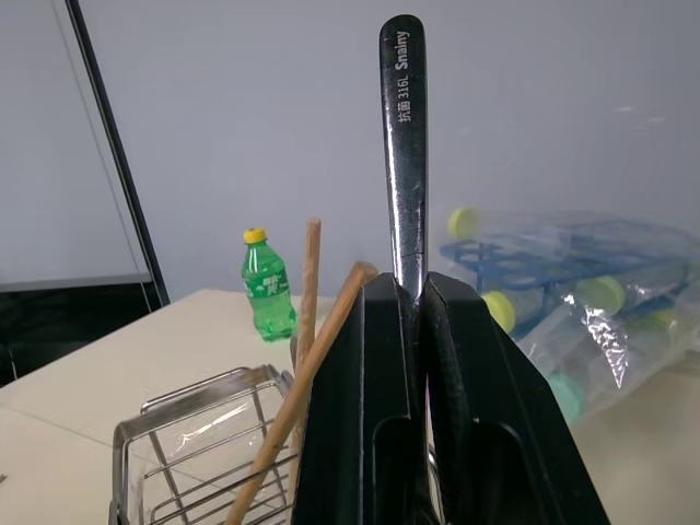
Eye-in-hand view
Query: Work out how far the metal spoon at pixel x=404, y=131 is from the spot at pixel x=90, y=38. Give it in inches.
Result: Roughly 43 in in a straight line.
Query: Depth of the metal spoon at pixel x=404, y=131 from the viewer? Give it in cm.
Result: About 10 cm from the camera.
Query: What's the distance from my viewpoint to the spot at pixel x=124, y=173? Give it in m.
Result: Its depth is about 1.02 m.
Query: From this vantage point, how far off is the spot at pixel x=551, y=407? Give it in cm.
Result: The depth is 6 cm.
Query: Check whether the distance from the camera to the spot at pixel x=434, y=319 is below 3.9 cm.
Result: No
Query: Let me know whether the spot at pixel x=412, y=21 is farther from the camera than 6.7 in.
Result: No
